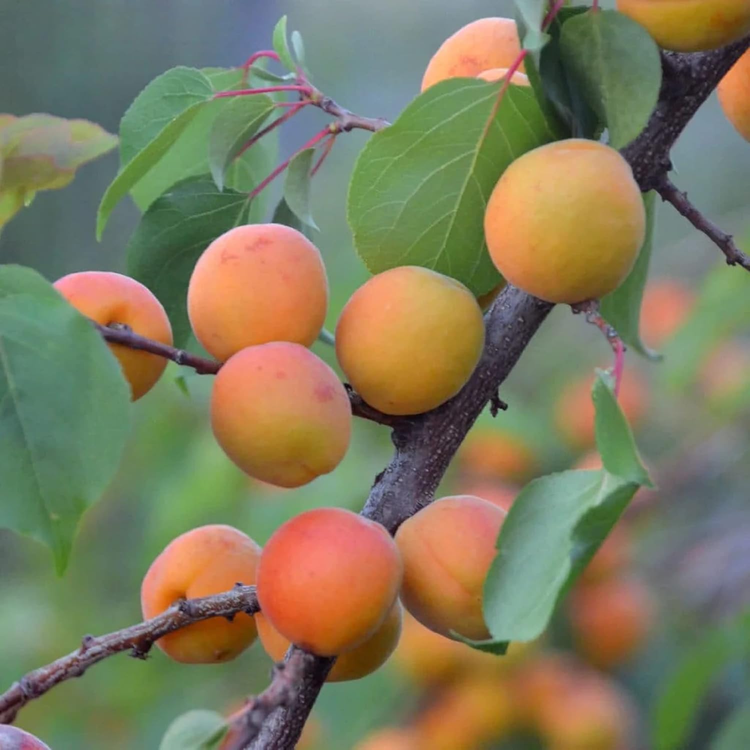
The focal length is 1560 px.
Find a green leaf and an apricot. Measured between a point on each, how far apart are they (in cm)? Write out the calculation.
Green leaf: at (441, 178), depth ≈ 43.6 cm
Apricot: at (565, 220), depth ≈ 38.7 cm
Gap in the image plane ≈ 3.3 cm
Depth gap = 43.6 − 38.7 = 4.9 cm
Straight-line distance = √(gap in the image plane² + depth gap²) = √(3.3² + 4.9²) = 5.9 cm
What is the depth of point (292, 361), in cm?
39.8
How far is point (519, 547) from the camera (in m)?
0.38
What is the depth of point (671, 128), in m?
0.44
